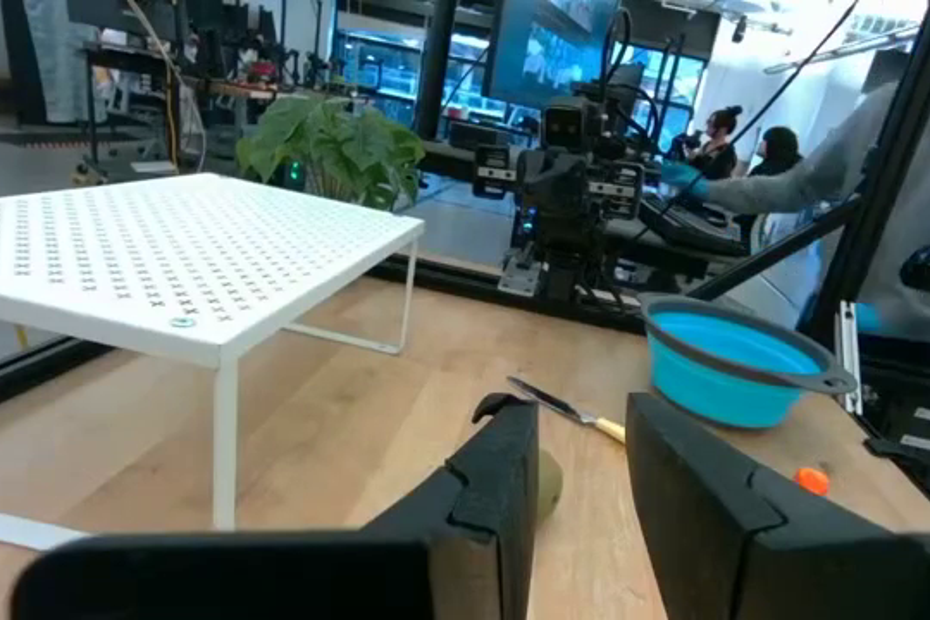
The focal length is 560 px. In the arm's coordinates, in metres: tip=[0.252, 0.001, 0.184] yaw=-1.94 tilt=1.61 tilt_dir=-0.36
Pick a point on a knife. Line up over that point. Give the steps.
Knife: pixel (613, 429)
Going straight down, the gripper lands: below the image
Gap right in the image ~ 0.097 m
Gap up in the image ~ 0.339 m
Image right, in the arm's axes = (cos(yaw), sin(yaw)) = (cos(-1.94), sin(-1.94)) = (-0.361, -0.933)
Image up, in the arm's axes = (-sin(yaw), cos(yaw)) = (0.933, -0.361)
Move = gap right * image right + gap up * image up = 0.097 * (-0.361, -0.933) + 0.339 * (0.933, -0.361) = (0.281, -0.213) m
Goal = tip + move = (0.252, 0.001) + (0.281, -0.213) = (0.533, -0.212) m
Length of the move = sqrt(0.281**2 + (-0.213)**2) = 0.353 m
Lined up before the move (within 0.02 m)? 0.353 >= 0.02, so no
